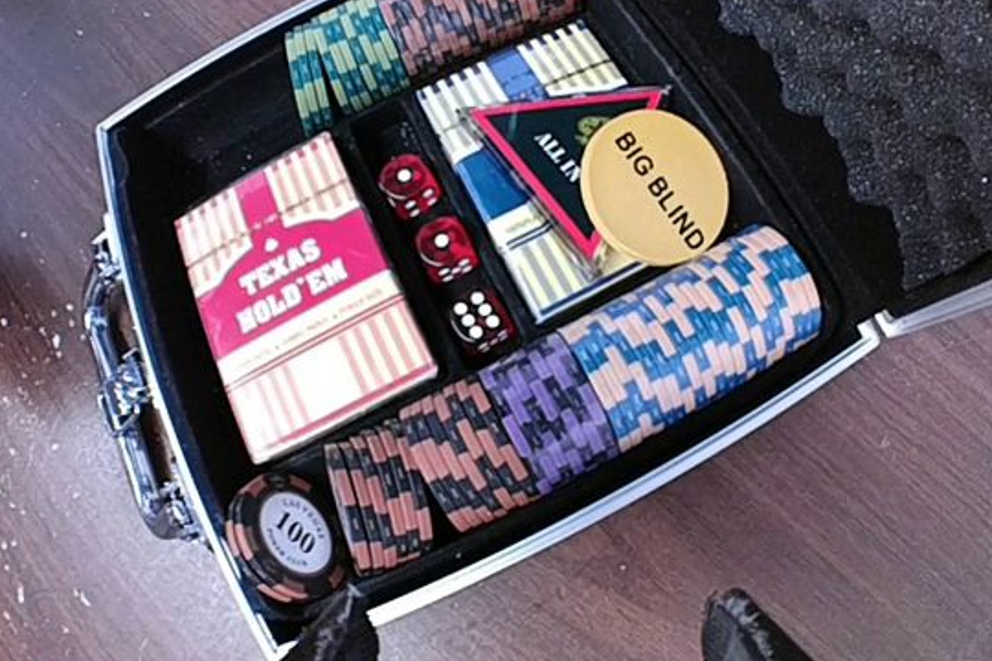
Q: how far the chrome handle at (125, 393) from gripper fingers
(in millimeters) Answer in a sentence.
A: The chrome handle at (125, 393) sits 164mm from the gripper's fingertips.
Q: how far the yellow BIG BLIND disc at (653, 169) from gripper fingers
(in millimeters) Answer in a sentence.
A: The yellow BIG BLIND disc at (653, 169) sits 128mm from the gripper's fingertips.
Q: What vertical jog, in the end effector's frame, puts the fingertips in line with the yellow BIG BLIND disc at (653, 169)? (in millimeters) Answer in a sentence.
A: In the gripper frame, the vertical correction needed to align with the yellow BIG BLIND disc at (653, 169) is 49mm up.
